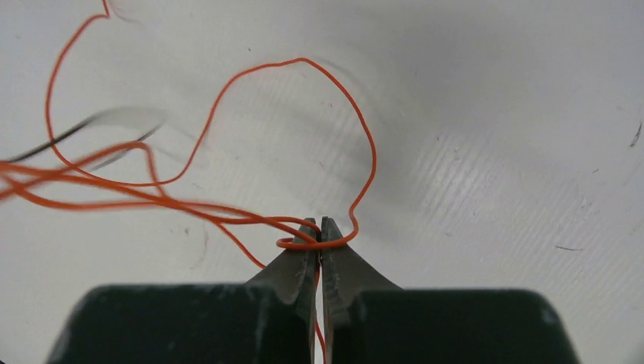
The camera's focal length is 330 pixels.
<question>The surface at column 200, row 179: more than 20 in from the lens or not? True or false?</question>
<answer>False.</answer>
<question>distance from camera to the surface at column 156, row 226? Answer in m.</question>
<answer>About 0.245 m.</answer>
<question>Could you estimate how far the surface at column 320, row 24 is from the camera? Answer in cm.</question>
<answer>About 19.0 cm.</answer>
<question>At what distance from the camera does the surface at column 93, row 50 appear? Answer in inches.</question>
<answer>About 8.8 in.</answer>
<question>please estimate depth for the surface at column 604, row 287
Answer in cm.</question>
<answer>About 18.7 cm.</answer>
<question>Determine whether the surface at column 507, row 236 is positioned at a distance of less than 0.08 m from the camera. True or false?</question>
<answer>False.</answer>
